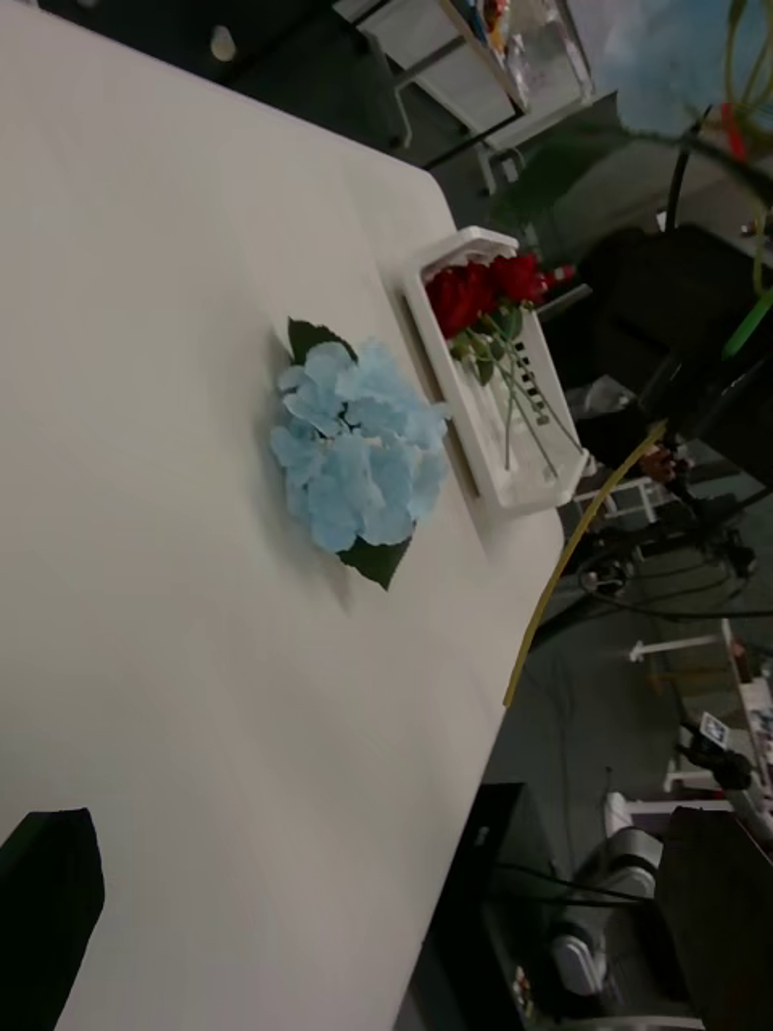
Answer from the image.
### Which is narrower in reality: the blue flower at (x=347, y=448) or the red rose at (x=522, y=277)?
The red rose.

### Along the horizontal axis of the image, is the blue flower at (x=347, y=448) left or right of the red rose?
Left.

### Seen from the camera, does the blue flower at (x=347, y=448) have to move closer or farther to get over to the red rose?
Farther.

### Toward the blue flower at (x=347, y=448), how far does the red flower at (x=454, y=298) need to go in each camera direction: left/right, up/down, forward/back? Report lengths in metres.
Left by 0.117 meters, down by 0.222 meters, back by 0.320 meters.

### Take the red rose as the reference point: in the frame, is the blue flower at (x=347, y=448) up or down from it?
Down.

